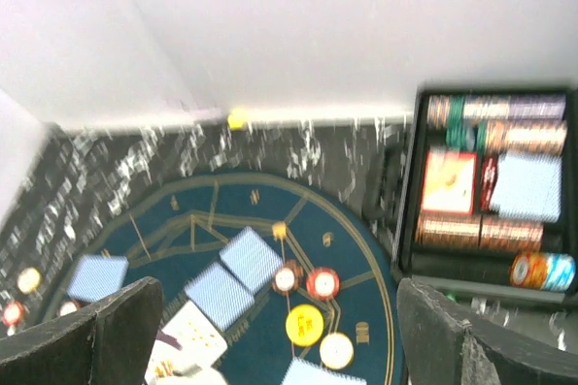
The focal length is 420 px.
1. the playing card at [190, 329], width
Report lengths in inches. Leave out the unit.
2.1
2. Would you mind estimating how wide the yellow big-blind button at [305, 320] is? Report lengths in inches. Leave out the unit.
2.0
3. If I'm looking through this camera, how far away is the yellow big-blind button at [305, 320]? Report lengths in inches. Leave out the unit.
22.0
